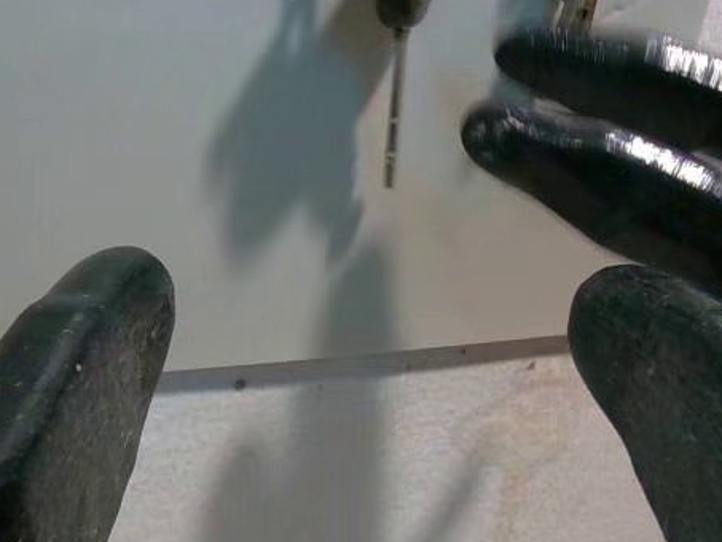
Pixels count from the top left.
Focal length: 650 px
Q: Which sits further from the lens, point (455, 260) or point (98, 337)?
A: Point (455, 260)
Q: Does the camera see point (455, 440) from a shorter distance than point (54, 196)? (yes/no)
A: No
Q: How far does point (215, 85) lie from the point of view of this shot?
A: 0.173 metres
Q: Find the depth of point (647, 195).
A: 0.127 metres
Q: From the camera, how far is point (442, 496)?
A: 0.274 metres
Q: What is the Euclidean distance between point (98, 337) and point (647, 195)?
A: 0.104 metres
